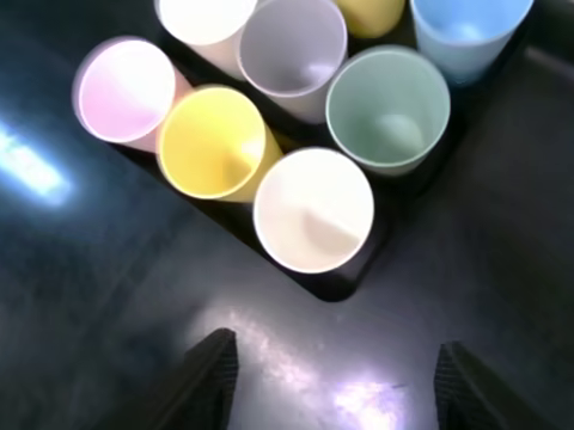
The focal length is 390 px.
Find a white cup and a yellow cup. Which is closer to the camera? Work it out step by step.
White cup: at (315, 198), depth ≈ 26.4 cm
Yellow cup: at (219, 151), depth ≈ 30.5 cm
Depths: 26.4 < 30.5
Answer: white cup
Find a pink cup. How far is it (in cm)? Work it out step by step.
Pixel: (130, 85)
Edges: (100, 138), (155, 46)
Size in the image = √((155 − 100)² + (138 − 46)²) = 107 px
Actual size ≈ 7.4 cm
Distance from the camera = focal length × actual size / size in the image = 390 × 7.4 / 107 = 27.0 cm
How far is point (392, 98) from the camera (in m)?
0.292
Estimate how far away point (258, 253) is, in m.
0.336
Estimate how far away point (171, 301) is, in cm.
34.4
